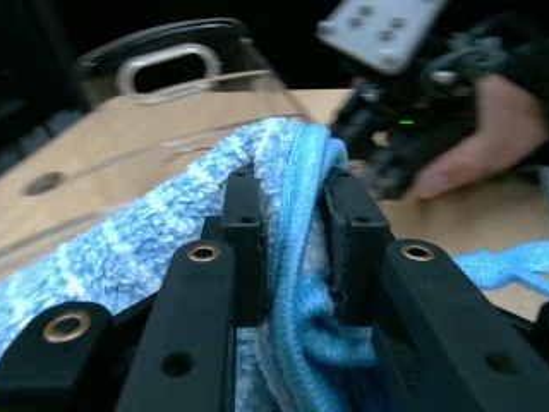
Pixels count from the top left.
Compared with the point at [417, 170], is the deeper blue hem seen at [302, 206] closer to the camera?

yes

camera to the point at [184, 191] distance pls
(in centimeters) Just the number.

12.0

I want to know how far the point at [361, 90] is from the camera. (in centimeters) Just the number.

23.8

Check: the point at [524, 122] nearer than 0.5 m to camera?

yes

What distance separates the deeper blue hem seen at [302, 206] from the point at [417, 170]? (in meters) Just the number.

0.136

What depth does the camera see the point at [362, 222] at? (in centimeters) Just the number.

8.5

